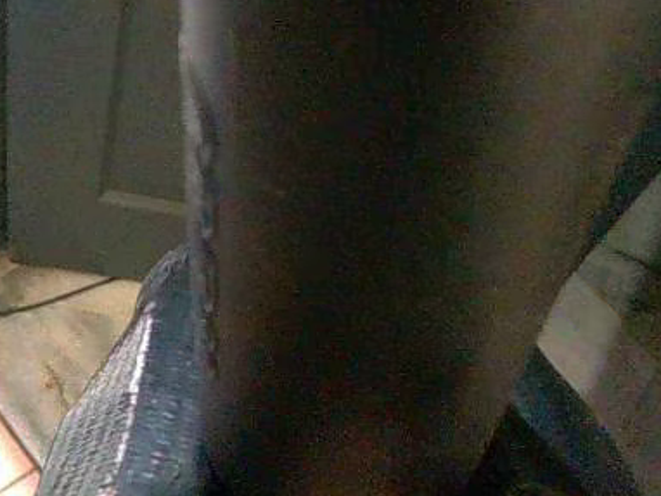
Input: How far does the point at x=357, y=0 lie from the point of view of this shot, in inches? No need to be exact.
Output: roughly 2in
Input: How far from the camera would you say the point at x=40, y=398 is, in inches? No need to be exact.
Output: roughly 33in
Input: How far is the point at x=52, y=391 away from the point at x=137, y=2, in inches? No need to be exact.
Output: roughly 19in
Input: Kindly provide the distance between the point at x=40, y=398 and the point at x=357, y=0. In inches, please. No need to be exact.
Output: roughly 35in
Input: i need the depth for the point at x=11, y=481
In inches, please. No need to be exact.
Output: roughly 31in
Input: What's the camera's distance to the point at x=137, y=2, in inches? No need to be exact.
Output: roughly 26in
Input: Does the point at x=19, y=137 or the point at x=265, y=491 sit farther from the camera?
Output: the point at x=19, y=137
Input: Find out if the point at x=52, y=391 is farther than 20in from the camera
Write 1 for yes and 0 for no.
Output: 1
